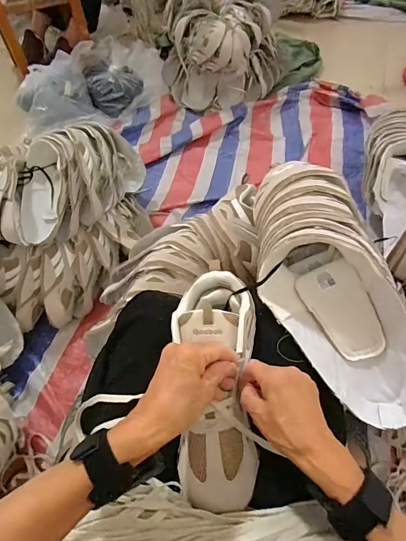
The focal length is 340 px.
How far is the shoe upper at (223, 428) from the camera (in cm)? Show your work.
Opposite edges: (212, 271), (217, 513)
Actual size ≈ 28.7 cm
Apparent size = √((217 - 212)² + (513 - 271)²) = 242 px
Depth = focal length × actual size / apparent size = 340 × 28.7 / 242 = 40.3 cm
